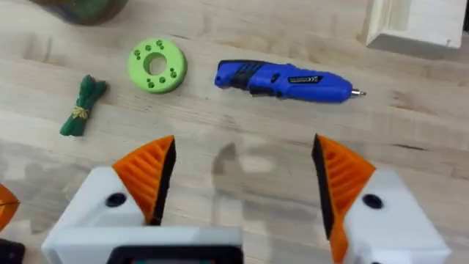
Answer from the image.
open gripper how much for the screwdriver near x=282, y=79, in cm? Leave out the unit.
5.0
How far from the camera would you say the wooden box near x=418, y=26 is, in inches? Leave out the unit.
15.0
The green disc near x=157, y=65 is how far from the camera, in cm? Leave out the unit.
43.8
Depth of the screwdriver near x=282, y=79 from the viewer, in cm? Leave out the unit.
38.9
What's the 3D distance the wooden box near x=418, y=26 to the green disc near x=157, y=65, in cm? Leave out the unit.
39.5
